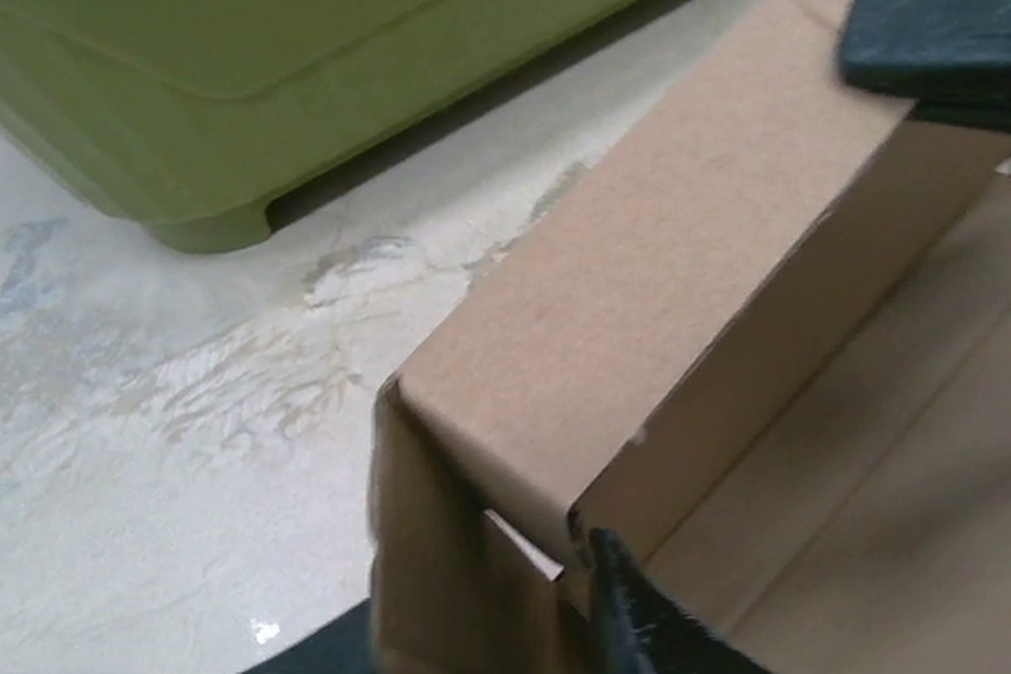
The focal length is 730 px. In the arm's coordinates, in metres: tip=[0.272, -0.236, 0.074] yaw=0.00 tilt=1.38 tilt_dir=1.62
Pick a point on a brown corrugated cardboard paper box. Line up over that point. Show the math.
Brown corrugated cardboard paper box: at (818, 380)
Where the gripper would land: (536, 544)
Offset right in the image ≈ 0.071 m
Offset up in the image ≈ 0.067 m
Image right, in the arm's axes = (cos(yaw), sin(yaw)) = (cos(0.00), sin(0.00)) = (1.000, 0.000)
Image up, in the arm's axes = (-sin(yaw), cos(yaw)) = (0.000, 1.000)
Move = offset right × image right + offset up × image up = 0.071 × (1.000, 0.000) + 0.067 × (0.000, 1.000) = (0.071, 0.067) m
New position = tip + move = (0.272, -0.236) + (0.071, 0.067) = (0.343, -0.169) m
Length of the move = √(0.071² + 0.067²) = 0.098 m
Lined up to begin with (within 0.02 m)? 0.098 ≥ 0.02, so no
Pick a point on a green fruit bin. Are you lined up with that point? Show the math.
Green fruit bin: at (181, 97)
Where the gripper would land: (536, 544)
Offset right in the image ≈ -0.115 m
Offset up in the image ≈ 0.150 m
Image right, in the arm's axes = (cos(yaw), sin(yaw)) = (cos(0.00), sin(0.00)) = (1.000, 0.000)
Image up, in the arm's axes = (-sin(yaw), cos(yaw)) = (0.000, 1.000)
Move = offset right × image right + offset up × image up = -0.115 × (1.000, 0.000) + 0.150 × (0.000, 1.000) = (-0.115, 0.150) m
New position = tip + move = (0.272, -0.236) + (-0.115, 0.150) = (0.157, -0.086) m
Length of the move = √((-0.115)² + 0.150²) = 0.189 m
Lined up (within 0.02 m)? 0.189 ≥ 0.02, so no
